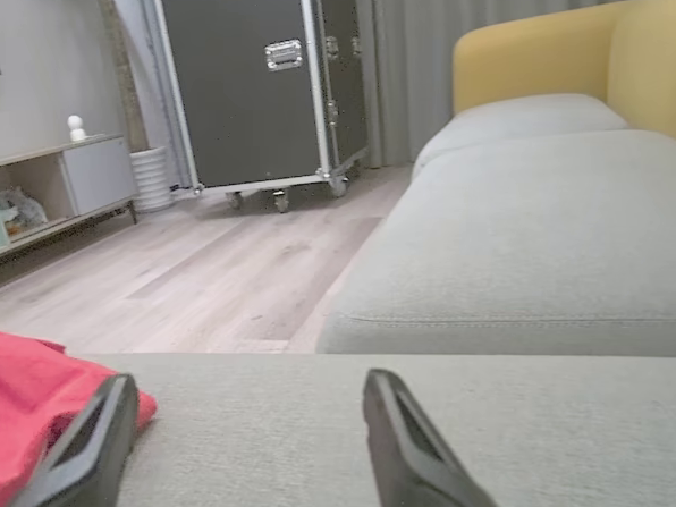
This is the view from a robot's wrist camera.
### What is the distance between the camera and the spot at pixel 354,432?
about 33.1 cm

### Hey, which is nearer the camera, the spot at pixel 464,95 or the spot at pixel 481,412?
the spot at pixel 481,412

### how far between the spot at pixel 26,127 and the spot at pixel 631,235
about 286.9 cm

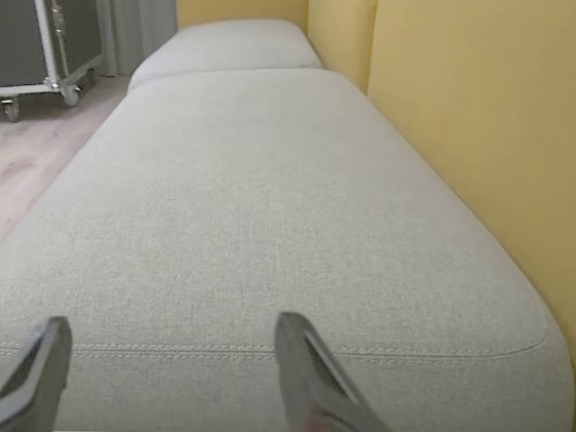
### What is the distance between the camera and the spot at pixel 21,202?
about 143.0 cm

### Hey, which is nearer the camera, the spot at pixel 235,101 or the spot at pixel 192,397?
the spot at pixel 192,397

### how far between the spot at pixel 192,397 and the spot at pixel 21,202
about 128.8 cm

